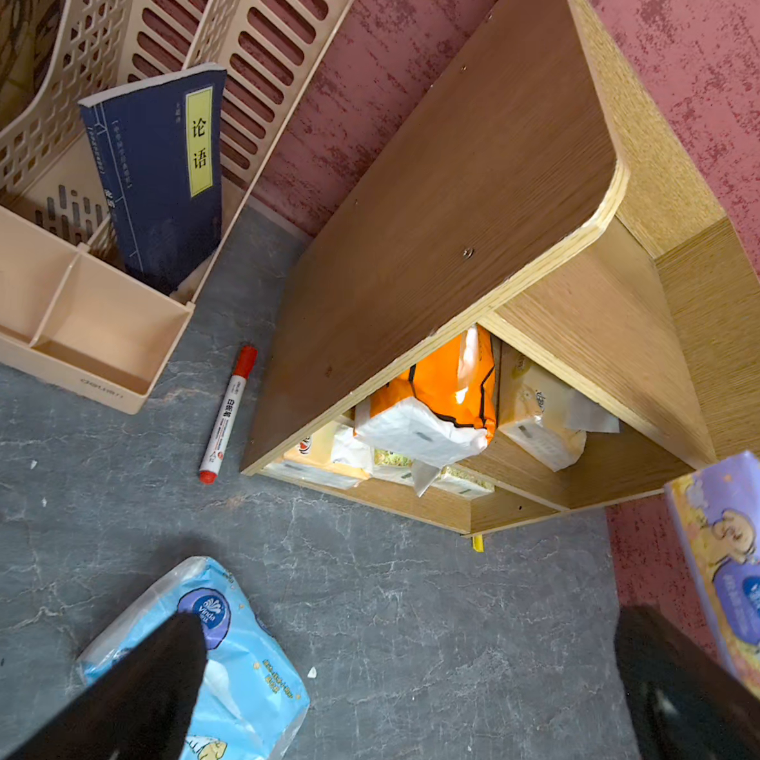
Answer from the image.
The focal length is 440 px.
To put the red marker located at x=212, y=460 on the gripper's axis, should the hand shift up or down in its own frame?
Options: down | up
down
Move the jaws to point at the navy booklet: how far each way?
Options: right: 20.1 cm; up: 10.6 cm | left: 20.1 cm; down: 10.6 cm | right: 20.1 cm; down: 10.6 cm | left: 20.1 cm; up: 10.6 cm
left: 20.1 cm; up: 10.6 cm
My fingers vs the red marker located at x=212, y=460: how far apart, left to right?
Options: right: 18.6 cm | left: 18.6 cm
left: 18.6 cm
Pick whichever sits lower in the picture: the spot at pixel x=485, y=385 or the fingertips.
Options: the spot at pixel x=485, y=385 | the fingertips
the fingertips
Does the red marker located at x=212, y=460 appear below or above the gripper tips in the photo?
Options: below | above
above
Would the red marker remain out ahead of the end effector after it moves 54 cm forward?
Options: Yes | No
No
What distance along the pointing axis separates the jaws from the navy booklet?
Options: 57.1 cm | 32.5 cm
32.5 cm
